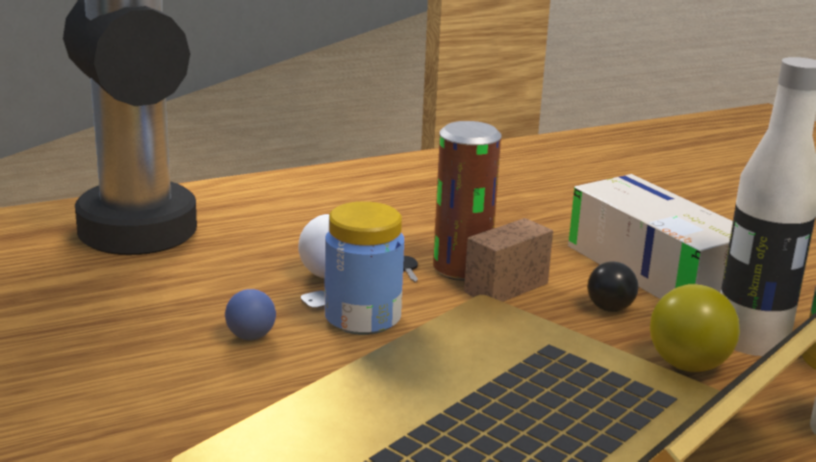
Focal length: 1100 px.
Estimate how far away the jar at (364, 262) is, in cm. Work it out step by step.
Real span ≈ 10.6 cm
Edge pixels: (363, 334), (365, 201)
Span in the image = √((365 − 363)² + (334 − 201)²) = 133 px
Depth = focal length × real span ÷ span in the image = 1100 × 10.6 ÷ 133 = 87.7 cm
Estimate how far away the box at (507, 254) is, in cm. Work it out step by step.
Real span ≈ 7.0 cm
Edge pixels: (503, 300), (511, 222)
Span in the image = √((511 − 503)² + (300 − 222)²) = 78 px
Depth = focal length × real span ÷ span in the image = 1100 × 7.0 ÷ 78 = 98.7 cm
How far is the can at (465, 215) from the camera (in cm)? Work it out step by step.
Real span ≈ 14.0 cm
Edge pixels: (462, 280), (471, 122)
Span in the image = √((471 − 462)² + (280 − 122)²) = 158 px
Depth = focal length × real span ÷ span in the image = 1100 × 14.0 ÷ 158 = 97.5 cm
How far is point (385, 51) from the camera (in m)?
4.83
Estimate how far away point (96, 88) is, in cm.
96.5
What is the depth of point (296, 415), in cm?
75.2
